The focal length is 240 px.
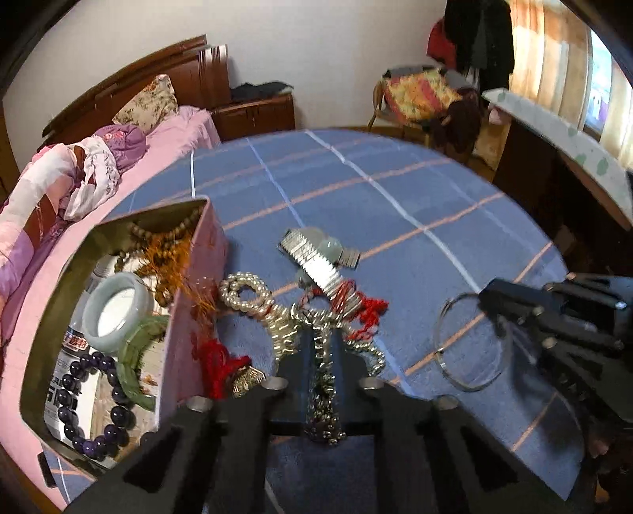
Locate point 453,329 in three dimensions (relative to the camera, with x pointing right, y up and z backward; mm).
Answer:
(88, -37, -140)

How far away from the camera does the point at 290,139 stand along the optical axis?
1.054 ft

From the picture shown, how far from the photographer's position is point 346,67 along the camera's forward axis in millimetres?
1401

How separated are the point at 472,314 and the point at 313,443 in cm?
13.1

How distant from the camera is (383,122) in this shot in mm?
1804

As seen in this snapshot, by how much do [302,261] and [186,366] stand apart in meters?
0.097

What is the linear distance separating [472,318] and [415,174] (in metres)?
0.184

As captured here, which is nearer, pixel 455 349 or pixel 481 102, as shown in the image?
pixel 455 349

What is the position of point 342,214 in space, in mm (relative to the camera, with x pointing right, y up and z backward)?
(21, 52, -212)

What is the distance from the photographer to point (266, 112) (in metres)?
1.271

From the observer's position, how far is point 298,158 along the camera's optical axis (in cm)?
28.1

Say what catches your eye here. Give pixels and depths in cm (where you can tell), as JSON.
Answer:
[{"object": "pink tin box", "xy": [198, 277], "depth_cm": 13.5}, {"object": "metal watch", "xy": [317, 261], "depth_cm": 15.8}, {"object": "dark desk", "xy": [554, 158]}, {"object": "thin silver bangle", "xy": [467, 348]}, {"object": "pearl bead necklace", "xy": [257, 301]}]

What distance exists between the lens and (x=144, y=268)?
0.171 m

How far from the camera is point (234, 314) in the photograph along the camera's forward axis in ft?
0.505

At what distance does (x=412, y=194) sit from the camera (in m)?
0.230

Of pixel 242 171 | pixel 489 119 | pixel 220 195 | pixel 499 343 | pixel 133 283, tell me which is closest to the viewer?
pixel 499 343

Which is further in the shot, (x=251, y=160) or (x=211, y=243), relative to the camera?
(x=251, y=160)

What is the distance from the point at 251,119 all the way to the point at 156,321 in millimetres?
1562
